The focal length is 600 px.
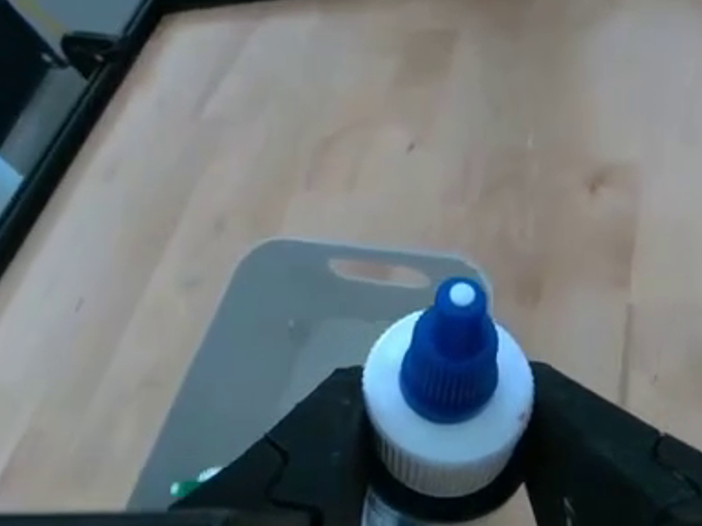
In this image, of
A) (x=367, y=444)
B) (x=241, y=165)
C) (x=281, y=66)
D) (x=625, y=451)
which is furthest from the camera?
(x=281, y=66)

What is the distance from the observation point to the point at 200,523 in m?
0.036

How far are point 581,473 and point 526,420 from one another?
0.042ft

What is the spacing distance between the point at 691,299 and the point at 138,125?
48.2cm

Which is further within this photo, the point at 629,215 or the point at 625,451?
the point at 629,215

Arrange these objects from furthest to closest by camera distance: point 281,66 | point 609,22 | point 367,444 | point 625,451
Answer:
1. point 281,66
2. point 609,22
3. point 367,444
4. point 625,451

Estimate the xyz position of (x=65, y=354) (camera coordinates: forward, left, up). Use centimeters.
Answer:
(44.1, 20.8, -6.7)

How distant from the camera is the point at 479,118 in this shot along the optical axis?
1.373 feet

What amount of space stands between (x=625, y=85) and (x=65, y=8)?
10.066 feet

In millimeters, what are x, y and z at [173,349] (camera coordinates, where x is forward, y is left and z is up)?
(407, 120, -59)

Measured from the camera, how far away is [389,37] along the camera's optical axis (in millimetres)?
502

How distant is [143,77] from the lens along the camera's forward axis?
1.992 feet

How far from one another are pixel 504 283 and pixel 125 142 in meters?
0.388

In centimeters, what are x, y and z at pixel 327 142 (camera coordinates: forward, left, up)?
(46.1, 1.8, 9.3)

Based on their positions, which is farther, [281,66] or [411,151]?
[281,66]

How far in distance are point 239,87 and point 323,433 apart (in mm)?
506

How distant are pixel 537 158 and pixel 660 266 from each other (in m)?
0.108

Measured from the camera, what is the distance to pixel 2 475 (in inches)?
15.82

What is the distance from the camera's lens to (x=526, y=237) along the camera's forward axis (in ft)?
1.161

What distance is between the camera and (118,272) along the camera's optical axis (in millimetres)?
468

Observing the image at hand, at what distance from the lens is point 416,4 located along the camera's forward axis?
0.511 m

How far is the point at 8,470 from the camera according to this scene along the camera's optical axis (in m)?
0.403

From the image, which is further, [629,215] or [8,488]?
[8,488]
